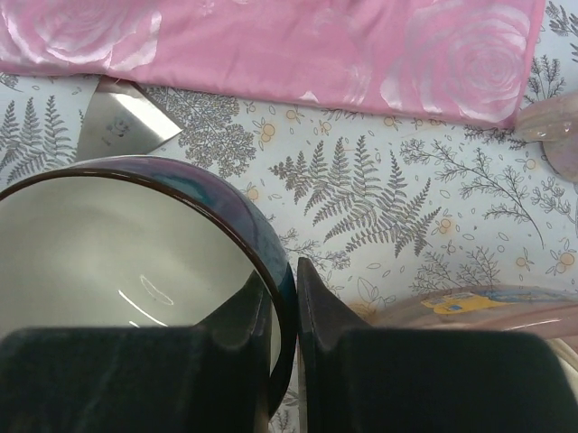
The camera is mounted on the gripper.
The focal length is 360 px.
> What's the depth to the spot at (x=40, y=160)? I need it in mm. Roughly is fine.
324 mm.
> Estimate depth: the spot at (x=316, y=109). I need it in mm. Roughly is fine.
319 mm.
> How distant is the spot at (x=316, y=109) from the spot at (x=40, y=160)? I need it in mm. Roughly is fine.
259 mm.
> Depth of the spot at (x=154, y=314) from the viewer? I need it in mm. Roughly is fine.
157 mm.
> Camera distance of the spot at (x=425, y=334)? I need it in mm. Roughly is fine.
34 mm.
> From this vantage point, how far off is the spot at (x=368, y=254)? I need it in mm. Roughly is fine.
324 mm.
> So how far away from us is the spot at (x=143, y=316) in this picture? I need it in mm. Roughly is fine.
156 mm.
